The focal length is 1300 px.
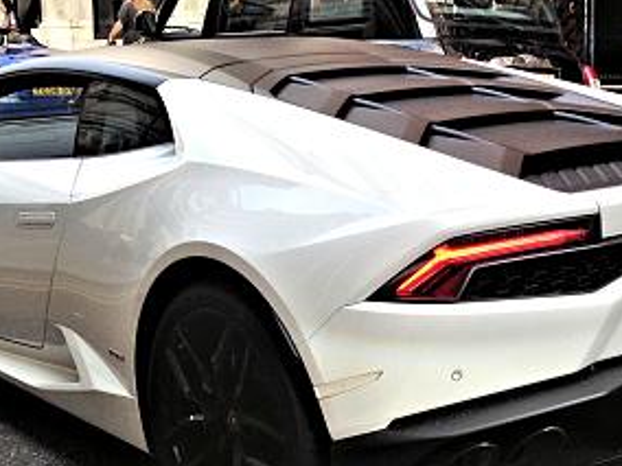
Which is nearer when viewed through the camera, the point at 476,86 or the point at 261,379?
the point at 261,379

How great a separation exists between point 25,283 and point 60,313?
259 millimetres

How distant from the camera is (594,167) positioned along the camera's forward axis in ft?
11.3

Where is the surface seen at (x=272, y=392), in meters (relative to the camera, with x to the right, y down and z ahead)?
(-0.10, 0.40, 3.24)

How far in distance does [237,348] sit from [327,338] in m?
0.35

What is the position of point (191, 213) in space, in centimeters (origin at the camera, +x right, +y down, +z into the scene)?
(-32, -5, 353)

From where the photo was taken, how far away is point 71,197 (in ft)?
13.3

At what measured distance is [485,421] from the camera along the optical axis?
3.01m

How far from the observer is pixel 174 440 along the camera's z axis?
364 cm

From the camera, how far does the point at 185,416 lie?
3571 mm

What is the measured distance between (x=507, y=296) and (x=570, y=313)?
16 centimetres

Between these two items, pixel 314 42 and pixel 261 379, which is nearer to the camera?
pixel 261 379

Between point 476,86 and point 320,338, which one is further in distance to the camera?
point 476,86

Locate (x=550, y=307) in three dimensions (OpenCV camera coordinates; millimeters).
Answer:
(565, 175, 3076)

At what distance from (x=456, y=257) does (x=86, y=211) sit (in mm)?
1401

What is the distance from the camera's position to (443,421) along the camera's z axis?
3032 millimetres

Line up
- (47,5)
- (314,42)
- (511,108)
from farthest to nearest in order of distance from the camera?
(47,5), (314,42), (511,108)

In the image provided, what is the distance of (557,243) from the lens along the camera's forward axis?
10.2 feet

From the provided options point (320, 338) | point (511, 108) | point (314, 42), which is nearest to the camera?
point (320, 338)

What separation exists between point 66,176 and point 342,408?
4.97ft

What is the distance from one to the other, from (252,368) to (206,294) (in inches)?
10.3

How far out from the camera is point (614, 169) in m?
3.47

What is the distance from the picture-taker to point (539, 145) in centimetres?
343
